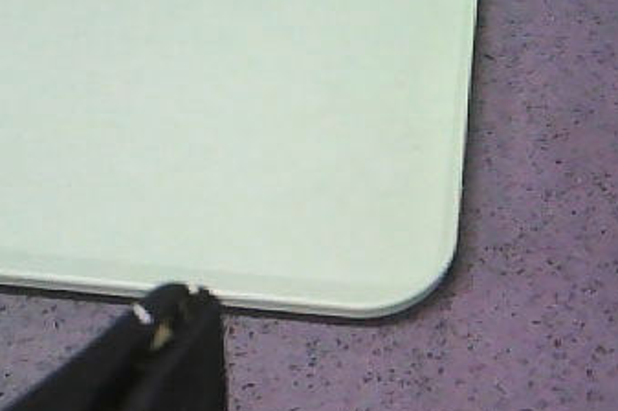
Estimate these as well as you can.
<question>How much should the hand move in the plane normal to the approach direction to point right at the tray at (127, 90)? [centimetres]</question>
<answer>Left by 14.0 centimetres, then down by 6.9 centimetres.</answer>
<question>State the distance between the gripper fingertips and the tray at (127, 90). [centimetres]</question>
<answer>About 31.8 centimetres.</answer>
